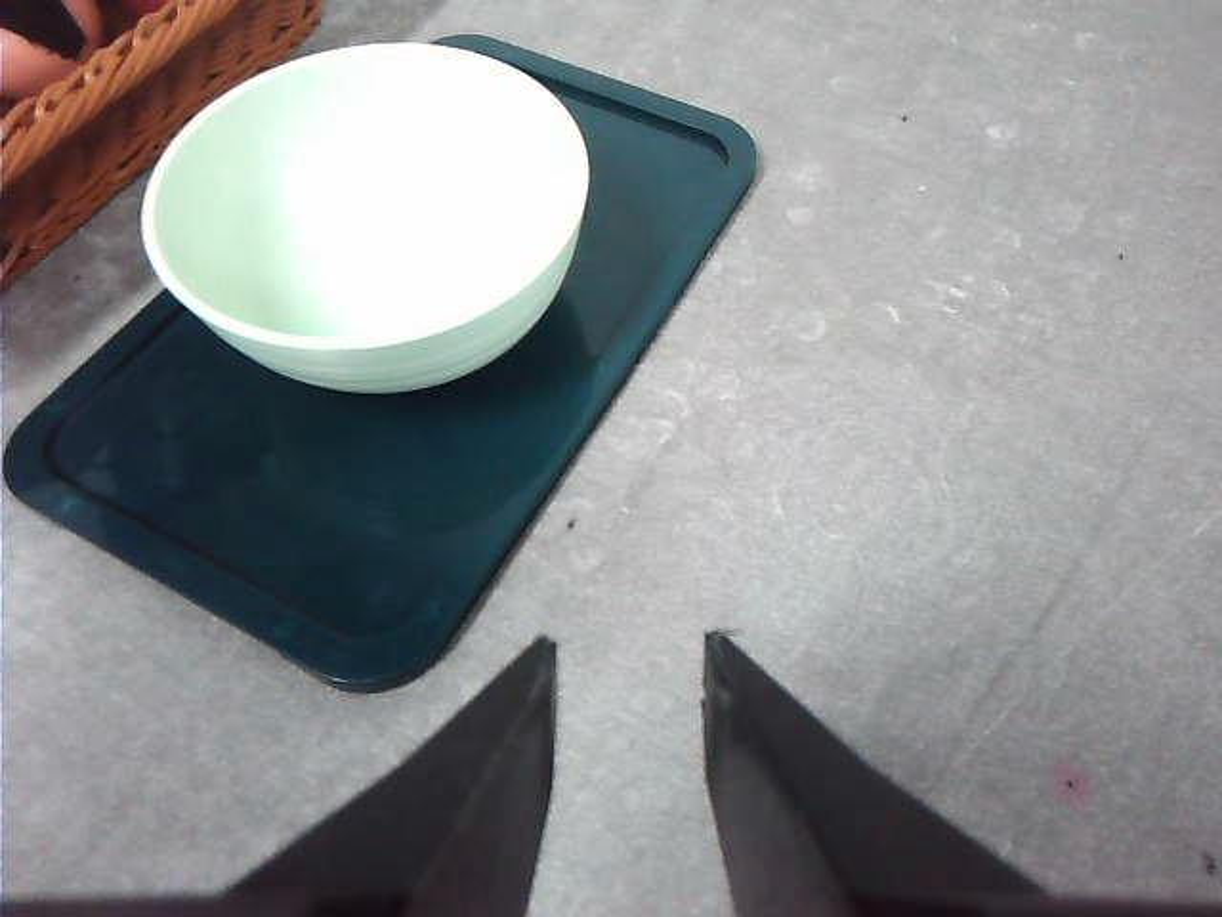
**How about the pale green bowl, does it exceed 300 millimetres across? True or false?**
false

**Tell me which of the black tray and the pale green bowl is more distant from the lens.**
the pale green bowl

